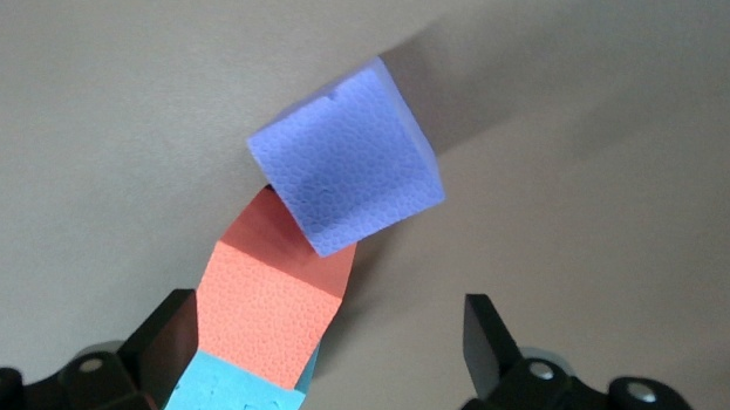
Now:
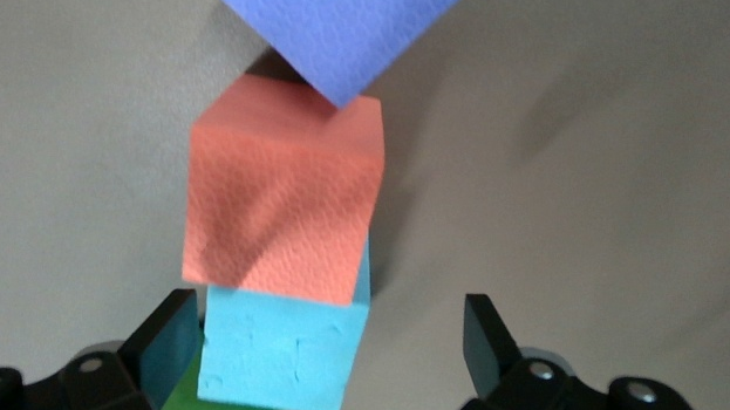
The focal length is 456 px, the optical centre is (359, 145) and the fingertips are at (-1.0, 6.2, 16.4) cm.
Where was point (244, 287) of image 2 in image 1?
[219, 356]
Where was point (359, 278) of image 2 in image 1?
[304, 372]
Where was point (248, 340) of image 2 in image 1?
[209, 395]
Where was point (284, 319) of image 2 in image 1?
[240, 387]
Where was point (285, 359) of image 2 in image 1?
out of view
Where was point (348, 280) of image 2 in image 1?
[295, 372]
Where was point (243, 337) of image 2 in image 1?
[206, 392]
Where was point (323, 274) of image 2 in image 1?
[279, 363]
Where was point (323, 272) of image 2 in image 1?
[279, 362]
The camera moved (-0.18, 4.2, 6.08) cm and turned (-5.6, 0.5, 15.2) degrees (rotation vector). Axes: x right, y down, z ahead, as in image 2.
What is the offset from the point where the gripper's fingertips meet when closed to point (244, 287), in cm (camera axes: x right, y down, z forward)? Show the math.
Match in image 1: (219, 356)
Lens distortion: too large to triangulate
Estimated depth ≈ 15.7 cm
Right of the camera = (x − centre x) × depth / focal length = (244 − 359) × 15.7 / 456 = -4.0 cm
Down from the camera = (y − centre y) × depth / focal length = (287 − 145) × 15.7 / 456 = 4.9 cm
Offset = (right, down, depth) − fingertips = (-4.0, 4.9, 15.7) − (-1.0, 6.2, 16.4) = (-3.0, -1.3, -0.7) cm
If I closed now, would that point be between the fingertips? maybe
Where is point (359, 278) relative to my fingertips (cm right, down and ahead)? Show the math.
Match in image 1: (304, 372)
Lens distortion: small
Corrected for the turn = (304, 372) rotated by (5.6, -0.5, -15.2) degrees = (356, 326)
Disparity in y = 326 − 278 = 48 px
Pixels from centre = 326 − 145 = 181 px
Depth = (focal length × move down − pixels from centre × move ahead) / disparity = (456 × 4.2 − 181 × 6.08) / 48 = (1915.2 − 1100.48) / 48 = 814.72 / 48 = 17.0 cm
Right of the camera = (x − centre x) × depth / focal length = (359 − 359) × 17.0 / 456 = 0.0 cm
Down from the camera = (y − centre y) × depth / focal length = (278 − 145) × 17.0 / 456 = 5.0 cm
Offset = (right, down, depth) − fingertips = (0.0, 5.0, 17.0) − (-1.0, 6.2, 16.4) = (1.0, -1.2, 0.6) cm
If I closed now, would that point be between the fingertips? maybe
